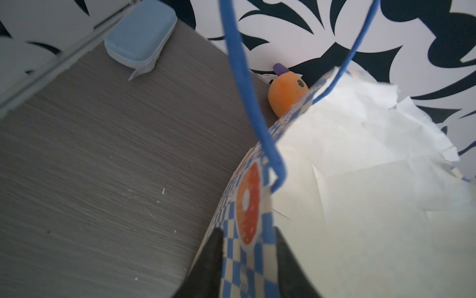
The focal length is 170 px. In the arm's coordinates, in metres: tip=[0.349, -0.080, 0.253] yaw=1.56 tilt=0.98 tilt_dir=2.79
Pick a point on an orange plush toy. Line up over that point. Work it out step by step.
Orange plush toy: at (287, 95)
Going straight down, the gripper lands at: (183, 229)
Gap right in the image ≈ 0.188 m
Gap up in the image ≈ 0.267 m
Image right, in the arm's axes = (cos(yaw), sin(yaw)) = (cos(1.56), sin(1.56)) = (0.011, 1.000)
Image up, in the arm's axes = (-sin(yaw), cos(yaw)) = (-1.000, 0.011)
Move = gap right × image right + gap up × image up = 0.188 × (0.011, 1.000) + 0.267 × (-1.000, 0.011) = (-0.265, 0.191) m
Target = tip + move = (0.349, -0.080) + (-0.265, 0.191) = (0.084, 0.111) m
Distance to move = √((-0.265)² + 0.191²) = 0.327 m
Already lined up (within 0.02 m)? 0.327 ≥ 0.02, so no
